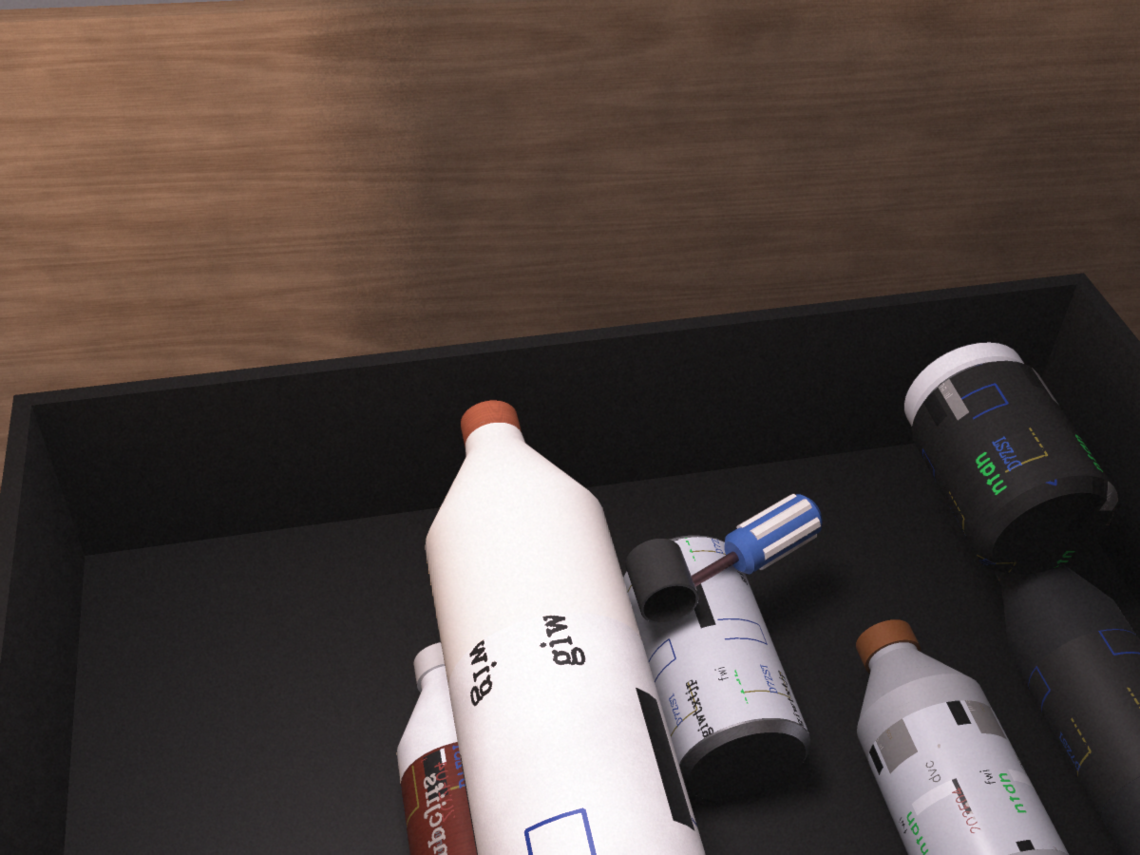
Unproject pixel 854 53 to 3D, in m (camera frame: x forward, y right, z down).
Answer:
(1.033, 0.227, -0.299)

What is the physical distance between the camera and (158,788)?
2.071ft

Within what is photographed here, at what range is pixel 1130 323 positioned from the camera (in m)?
1.292

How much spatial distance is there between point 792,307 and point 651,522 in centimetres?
15.1

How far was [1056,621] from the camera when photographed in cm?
65.3

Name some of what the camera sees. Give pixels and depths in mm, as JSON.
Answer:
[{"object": "bottle", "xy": [547, 662], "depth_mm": 523}, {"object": "cap", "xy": [657, 574], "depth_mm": 613}]

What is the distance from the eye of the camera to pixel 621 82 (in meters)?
1.019

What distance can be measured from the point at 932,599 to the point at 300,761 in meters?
0.357

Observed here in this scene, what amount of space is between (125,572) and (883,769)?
42.3cm

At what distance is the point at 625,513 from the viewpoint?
2.529 feet

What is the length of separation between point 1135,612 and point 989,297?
0.196 metres

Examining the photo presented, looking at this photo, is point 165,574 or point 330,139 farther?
point 330,139

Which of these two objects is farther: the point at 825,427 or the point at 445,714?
the point at 825,427

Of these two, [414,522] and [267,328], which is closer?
[414,522]

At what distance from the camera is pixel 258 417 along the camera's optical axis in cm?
69.1

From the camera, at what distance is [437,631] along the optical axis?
0.704 metres

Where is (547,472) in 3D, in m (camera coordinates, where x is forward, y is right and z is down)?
(0.601, -0.010, 0.021)

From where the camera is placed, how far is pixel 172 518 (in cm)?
72.9
